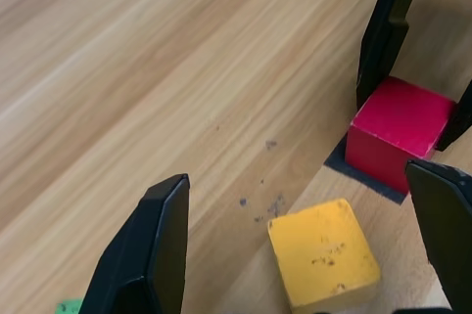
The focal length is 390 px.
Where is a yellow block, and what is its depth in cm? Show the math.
Location: (322, 258)
Endpoints: (307, 209), (340, 304)
Apparent span = √((340 - 307)² + (304 - 209)²) = 101 px
True span ≈ 4.3 cm
Depth = focal length · true span / apparent span = 390 · 4.3 / 101 = 16.6 cm
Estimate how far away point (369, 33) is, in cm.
20.9
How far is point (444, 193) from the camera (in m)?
0.102
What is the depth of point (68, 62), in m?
0.313
